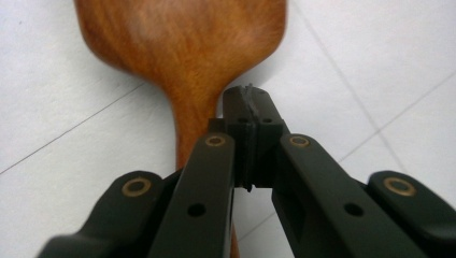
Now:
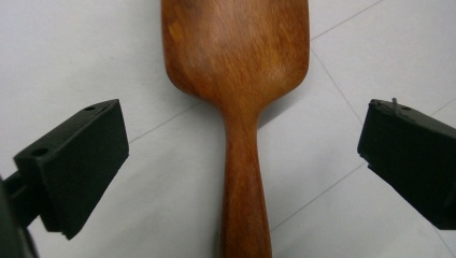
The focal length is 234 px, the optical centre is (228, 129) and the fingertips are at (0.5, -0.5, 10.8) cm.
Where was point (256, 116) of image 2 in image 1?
[214, 98]
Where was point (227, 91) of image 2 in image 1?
[168, 64]
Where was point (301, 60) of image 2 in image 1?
[275, 16]
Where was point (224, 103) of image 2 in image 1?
[166, 81]
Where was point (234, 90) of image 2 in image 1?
[179, 62]
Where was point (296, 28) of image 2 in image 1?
out of view
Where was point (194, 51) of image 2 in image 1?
[116, 5]
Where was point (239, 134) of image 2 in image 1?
[190, 124]
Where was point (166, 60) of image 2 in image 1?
[80, 21]
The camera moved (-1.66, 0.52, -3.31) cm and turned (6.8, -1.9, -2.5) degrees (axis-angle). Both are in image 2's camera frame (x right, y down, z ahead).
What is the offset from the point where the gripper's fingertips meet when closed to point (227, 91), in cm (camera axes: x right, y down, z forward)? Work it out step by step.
In image 1: (168, 64)
Lens distortion: small
With the camera's turn undone = (168, 64) rotated by (-6.8, 1.9, 2.5) degrees = (180, 91)
Disparity in x = 180 - 227 = -47 px
Pixels from centre = 180 - 228 = -48 px
Depth = (focal length * move right - pixels from centre * move ahead) / disparity = (234 * (-1.66) - (-48) * (-3.31)) / (-47) = (-388.44 - 158.88) / (-47) = -547.32 / (-47) = 11.6 cm
Right of the camera = (x - centre x) * depth / focal length = (227 - 228) * 11.6 / 234 = 0.0 cm
Down from the camera = (y - centre y) * depth / focal length = (91 - 129) * 11.6 / 234 = -1.9 cm
From the fingertips = (right, down, depth) - fingertips = (0.0, -1.9, 11.6) - (0.5, -0.5, 10.8) = (-0.5, -1.4, 0.8) cm
Between the fingers? maybe
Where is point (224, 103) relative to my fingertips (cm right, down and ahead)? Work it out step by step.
In image 1: (166, 81)
Lens distortion: small
With the camera's turn undone = (166, 81) rotated by (-6.8, 1.9, 2.5) degrees = (177, 107)
Disparity in x = 177 - 224 = -47 px
Pixels from centre = 177 - 228 = -51 px
Depth = (focal length * move right - pixels from centre * move ahead) / disparity = (234 * (-1.66) - (-51) * (-3.31)) / (-47) = (-388.44 - 168.81) / (-47) = -557.25 / (-47) = 11.9 cm
Right of the camera = (x - centre x) * depth / focal length = (224 - 228) * 11.9 / 234 = -0.2 cm
Down from the camera = (y - centre y) * depth / focal length = (103 - 129) * 11.9 / 234 = -1.3 cm
From the fingertips = (right, down, depth) - fingertips = (-0.2, -1.3, 11.9) - (0.5, -0.5, 10.8) = (-0.7, -0.8, 1.1) cm
Between the fingers? maybe
